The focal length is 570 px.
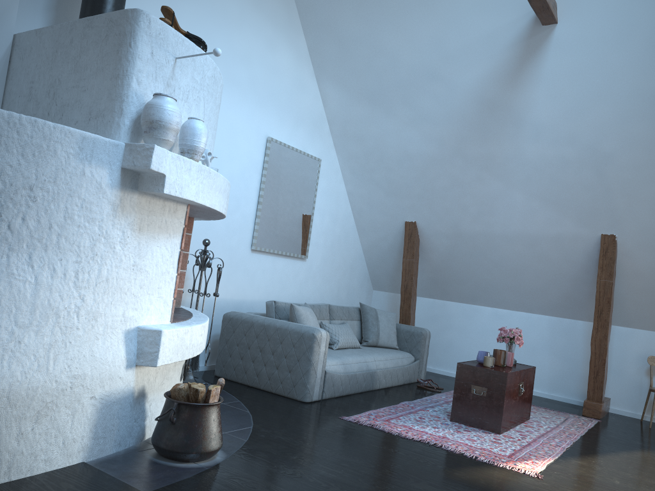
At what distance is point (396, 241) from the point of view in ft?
24.0

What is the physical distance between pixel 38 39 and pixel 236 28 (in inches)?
91.9

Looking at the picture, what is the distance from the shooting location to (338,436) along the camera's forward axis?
3.83 metres

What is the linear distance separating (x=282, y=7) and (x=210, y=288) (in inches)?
119

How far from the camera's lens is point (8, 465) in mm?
2429

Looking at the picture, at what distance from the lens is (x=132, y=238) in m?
3.00

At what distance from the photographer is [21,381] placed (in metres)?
2.45

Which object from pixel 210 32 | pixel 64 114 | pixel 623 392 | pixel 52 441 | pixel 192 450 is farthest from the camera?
pixel 623 392

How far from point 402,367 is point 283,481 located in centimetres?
340

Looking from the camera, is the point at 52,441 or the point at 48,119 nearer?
the point at 52,441

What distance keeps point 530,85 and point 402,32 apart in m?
1.36

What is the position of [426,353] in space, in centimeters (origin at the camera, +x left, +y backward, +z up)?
(-115, -657, -126)

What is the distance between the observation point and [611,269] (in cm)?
575

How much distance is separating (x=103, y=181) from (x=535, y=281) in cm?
517

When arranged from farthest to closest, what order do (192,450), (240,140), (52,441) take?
(240,140) → (192,450) → (52,441)

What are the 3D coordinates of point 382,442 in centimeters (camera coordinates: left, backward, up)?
(-37, -382, -133)

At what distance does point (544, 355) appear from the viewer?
6.70 metres

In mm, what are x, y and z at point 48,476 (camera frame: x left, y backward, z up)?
(1251, -2541, -1036)

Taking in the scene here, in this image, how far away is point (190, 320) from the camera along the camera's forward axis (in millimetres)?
3651

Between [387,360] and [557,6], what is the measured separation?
367 centimetres

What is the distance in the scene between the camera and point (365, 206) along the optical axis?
7239 mm

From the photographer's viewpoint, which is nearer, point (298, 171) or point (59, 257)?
point (59, 257)

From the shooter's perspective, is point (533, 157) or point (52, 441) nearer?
point (52, 441)
